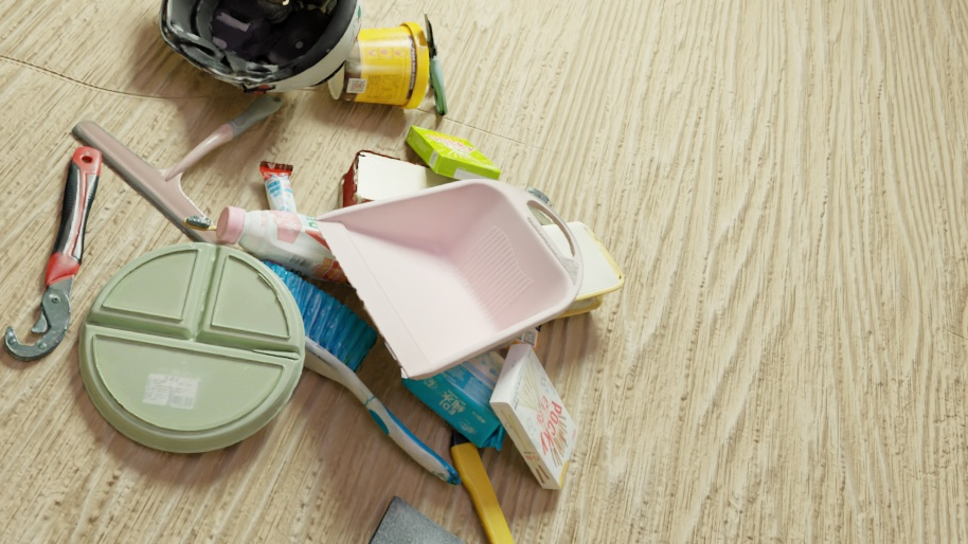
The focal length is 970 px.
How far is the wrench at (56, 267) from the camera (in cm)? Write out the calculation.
Edge pixels: (100, 153), (22, 360)
Physical span parallel to the image plane ≈ 23.7 cm
Apparent span = √((100 - 22)² + (360 - 153)²) = 221 px
Depth = focal length · physical span / apparent span = 970 · 23.7 / 221 = 104.0 cm
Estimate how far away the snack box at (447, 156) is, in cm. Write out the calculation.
Edge pixels: (406, 144), (500, 171)
Physical span parallel to the image plane ≈ 12.9 cm
Apparent span = √((500 - 406)² + (171 - 144)²) = 98 px
Depth = focal length · physical span / apparent span = 970 · 12.9 / 98 = 127.7 cm
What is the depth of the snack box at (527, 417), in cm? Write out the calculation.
Edge pixels: (500, 372), (562, 484)
Physical span parallel to the image plane ≈ 14.4 cm
Apparent span = √((562 - 500)² + (484 - 372)²) = 128 px
Depth = focal length · physical span / apparent span = 970 · 14.4 / 128 = 109.1 cm
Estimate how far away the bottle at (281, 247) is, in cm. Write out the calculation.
Edge pixels: (215, 229), (345, 277)
Physical span parallel to the image plane ≈ 15.9 cm
Apparent span = √((345 - 215)² + (277 - 229)²) = 139 px
Depth = focal length · physical span / apparent span = 970 · 15.9 / 139 = 111.0 cm
